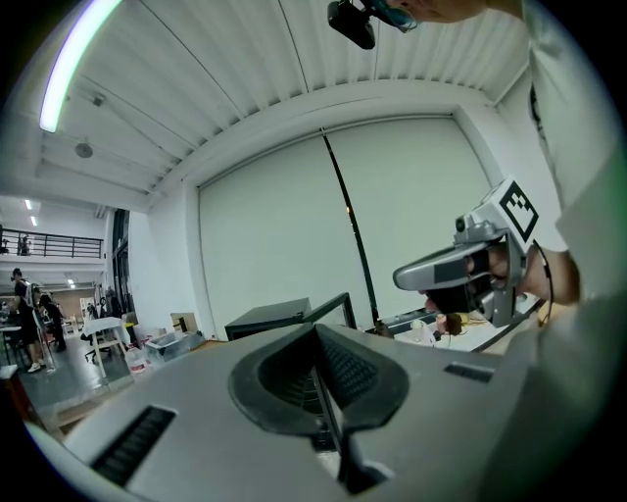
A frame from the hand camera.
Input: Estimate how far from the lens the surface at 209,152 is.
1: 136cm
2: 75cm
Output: 1
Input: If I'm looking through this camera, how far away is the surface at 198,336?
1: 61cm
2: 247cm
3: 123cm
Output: 3
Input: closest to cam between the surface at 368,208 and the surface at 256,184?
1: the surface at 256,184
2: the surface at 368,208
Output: 2
